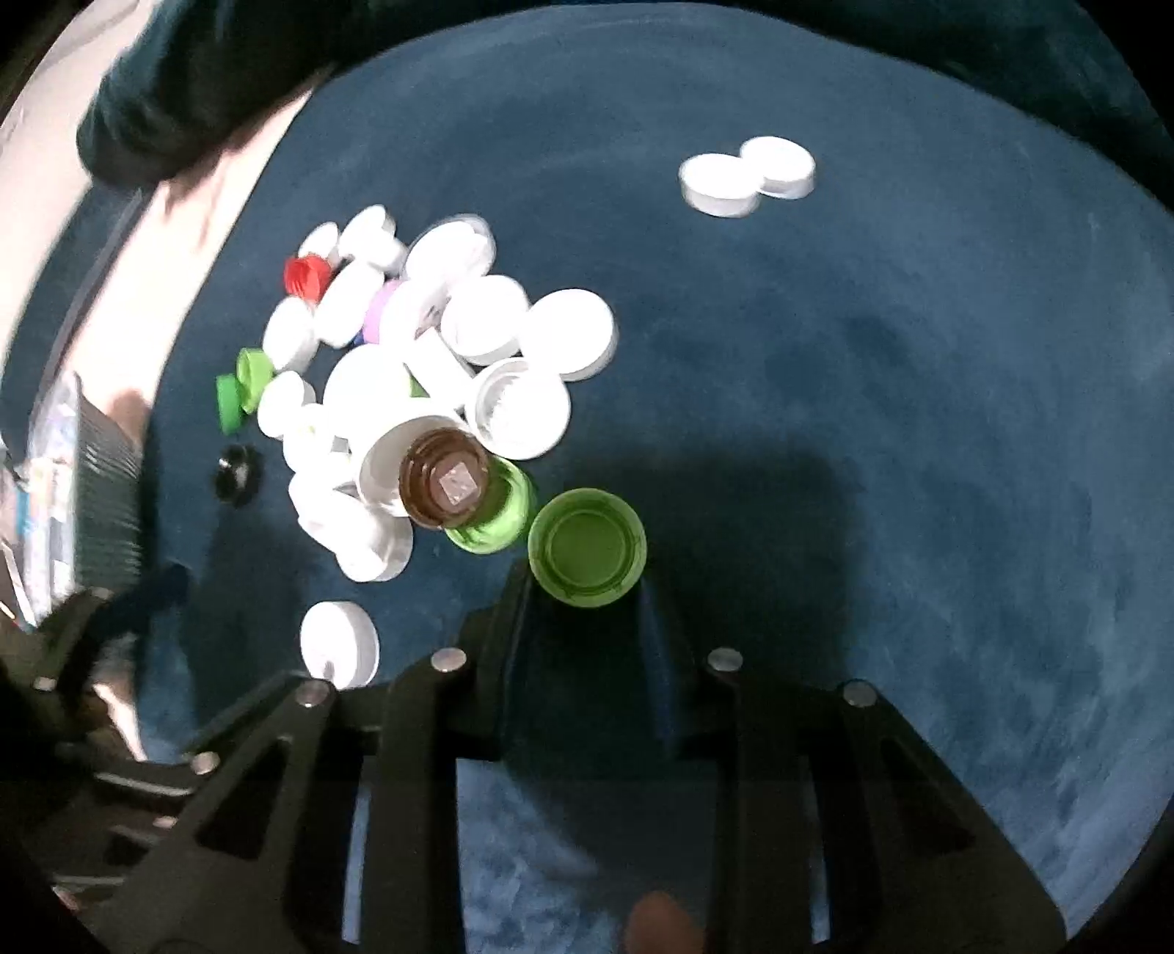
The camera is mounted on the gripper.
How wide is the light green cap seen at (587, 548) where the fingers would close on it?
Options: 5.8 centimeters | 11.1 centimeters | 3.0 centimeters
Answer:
3.0 centimeters
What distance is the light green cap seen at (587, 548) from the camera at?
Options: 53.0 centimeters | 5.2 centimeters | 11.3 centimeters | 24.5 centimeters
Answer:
11.3 centimeters
